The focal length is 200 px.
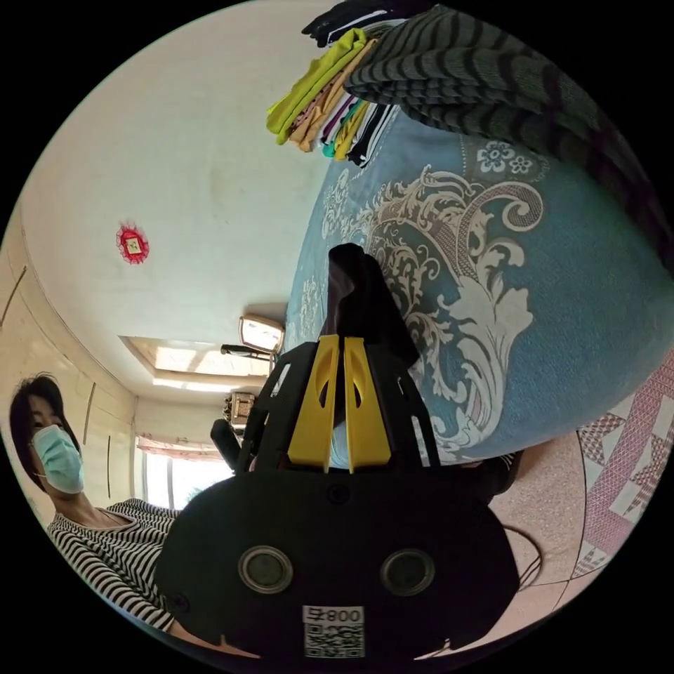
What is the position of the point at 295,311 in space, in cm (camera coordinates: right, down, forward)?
(-29.3, -21.1, 127.4)

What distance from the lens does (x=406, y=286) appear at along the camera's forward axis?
0.259 meters

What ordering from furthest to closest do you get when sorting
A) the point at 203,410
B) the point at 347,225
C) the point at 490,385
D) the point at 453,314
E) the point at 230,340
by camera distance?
the point at 203,410 > the point at 230,340 > the point at 347,225 > the point at 453,314 > the point at 490,385

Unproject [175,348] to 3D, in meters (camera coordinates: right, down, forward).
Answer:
(-2.152, 0.070, 2.052)

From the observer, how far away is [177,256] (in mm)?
1048

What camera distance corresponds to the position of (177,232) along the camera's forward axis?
90.9 cm

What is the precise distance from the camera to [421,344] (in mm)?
227

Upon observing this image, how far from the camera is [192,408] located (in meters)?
3.411

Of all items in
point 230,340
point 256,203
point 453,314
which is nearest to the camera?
point 453,314

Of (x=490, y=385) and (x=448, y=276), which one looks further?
(x=448, y=276)

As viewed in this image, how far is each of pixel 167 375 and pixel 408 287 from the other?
3878 millimetres

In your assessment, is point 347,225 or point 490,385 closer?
point 490,385

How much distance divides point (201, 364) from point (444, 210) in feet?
10.580

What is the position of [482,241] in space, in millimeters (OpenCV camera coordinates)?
(137, -97, 143)

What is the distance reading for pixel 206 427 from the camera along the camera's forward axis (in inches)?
131.42

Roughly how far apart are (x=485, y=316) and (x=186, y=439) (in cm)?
481.6

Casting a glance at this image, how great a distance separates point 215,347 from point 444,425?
2602mm

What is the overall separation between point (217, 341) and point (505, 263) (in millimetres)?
2387

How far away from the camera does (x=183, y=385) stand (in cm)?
278.4

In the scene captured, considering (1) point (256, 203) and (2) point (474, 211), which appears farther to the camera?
(1) point (256, 203)

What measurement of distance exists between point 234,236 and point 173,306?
3.183 ft

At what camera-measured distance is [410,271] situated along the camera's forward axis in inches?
9.90

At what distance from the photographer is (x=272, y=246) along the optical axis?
118.6cm
